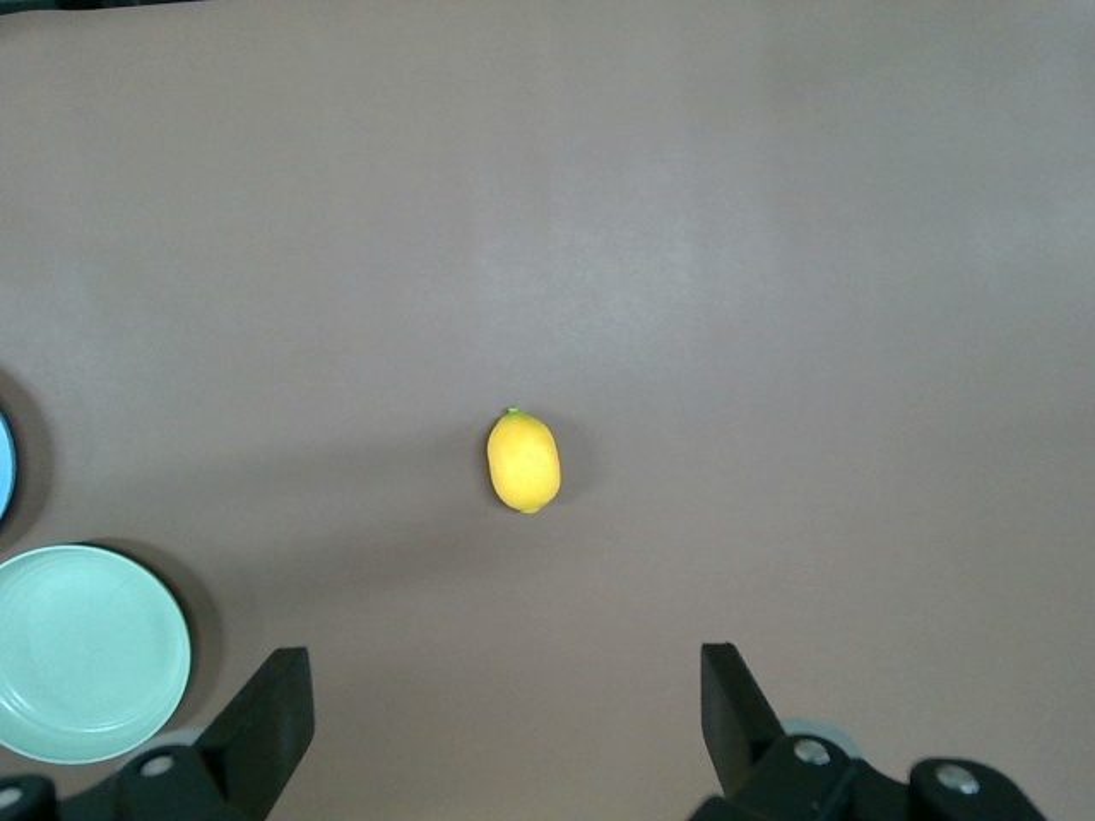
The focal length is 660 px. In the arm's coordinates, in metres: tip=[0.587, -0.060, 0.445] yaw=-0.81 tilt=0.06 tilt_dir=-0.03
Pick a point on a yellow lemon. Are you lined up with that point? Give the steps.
Yellow lemon: pixel (524, 462)
Going straight down, the gripper lands at: (514, 451)
Offset right in the image ≈ 0.008 m
Offset up in the image ≈ -0.009 m
Image right, in the arm's axes = (cos(yaw), sin(yaw)) = (cos(-0.81), sin(-0.81)) = (0.689, -0.724)
Image up, in the arm's axes = (-sin(yaw), cos(yaw)) = (0.724, 0.689)
Move = offset right · image right + offset up · image up = 0.008 · (0.689, -0.724) + (-0.009) · (0.724, 0.689) = (-0.001, -0.012) m
Goal = tip + move = (0.587, -0.060) + (-0.001, -0.012) = (0.586, -0.072) m
Length of the move = √((-0.001)² + (-0.012)²) = 0.012 m
Lined up (within 0.02 m)? 0.012 < 0.02, so yes
